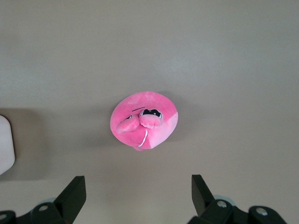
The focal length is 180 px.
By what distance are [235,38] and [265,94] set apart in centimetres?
19.7

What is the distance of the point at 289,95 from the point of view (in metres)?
0.562

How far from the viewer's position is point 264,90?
1.845 ft

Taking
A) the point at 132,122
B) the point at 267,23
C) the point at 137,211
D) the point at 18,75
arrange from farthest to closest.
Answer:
the point at 137,211
the point at 18,75
the point at 267,23
the point at 132,122

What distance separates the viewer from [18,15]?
1.801 ft

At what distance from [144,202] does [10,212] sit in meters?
0.599

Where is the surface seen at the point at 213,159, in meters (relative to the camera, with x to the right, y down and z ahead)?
(0.210, 0.157, 0.604)

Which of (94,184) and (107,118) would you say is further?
(94,184)

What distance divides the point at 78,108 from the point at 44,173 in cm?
27.0

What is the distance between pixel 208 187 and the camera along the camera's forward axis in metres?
0.621

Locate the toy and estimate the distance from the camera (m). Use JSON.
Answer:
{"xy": [144, 120], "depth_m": 0.409}

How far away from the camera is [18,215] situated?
0.660 m

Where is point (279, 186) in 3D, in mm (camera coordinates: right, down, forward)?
(439, 254, 612)

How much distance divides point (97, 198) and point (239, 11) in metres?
0.766

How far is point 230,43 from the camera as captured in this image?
0.543m

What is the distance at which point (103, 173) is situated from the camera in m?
0.625

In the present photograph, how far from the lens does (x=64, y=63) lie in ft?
1.864
